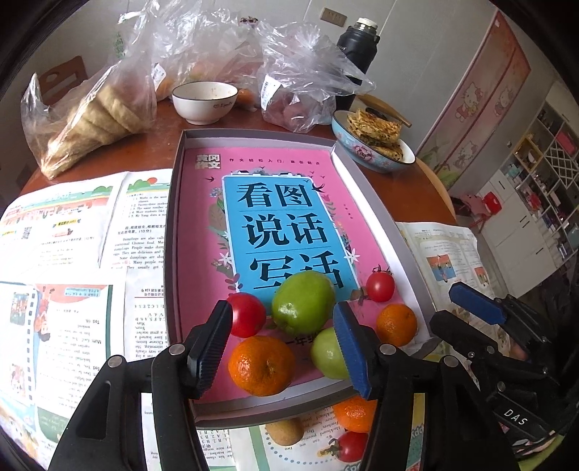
<question>If I'm looking through this camera, how far away is the spot at (380,289)? A rough figure will do.</question>
<answer>19 cm.</answer>
<question>What's the distance from my viewpoint to the green apple at (303,303)? A rough figure will do.</question>
<answer>14 cm.</answer>
<question>Can you tell if the tray at (173,232) is closer to the camera than the spot at (236,121)?</question>
<answer>Yes.</answer>
